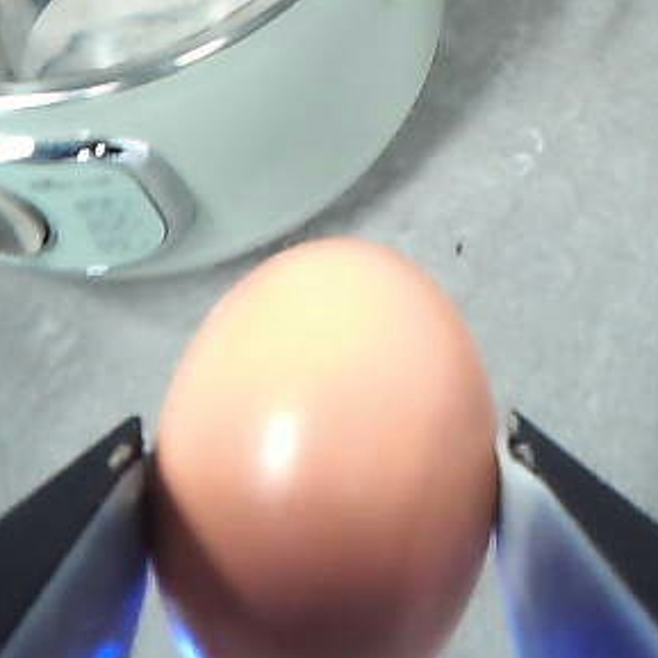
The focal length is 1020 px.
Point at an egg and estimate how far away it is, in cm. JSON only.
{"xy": [329, 424], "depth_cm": 10.8}
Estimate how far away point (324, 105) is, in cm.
34.9
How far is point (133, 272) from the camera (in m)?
0.38
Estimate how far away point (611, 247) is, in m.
0.40
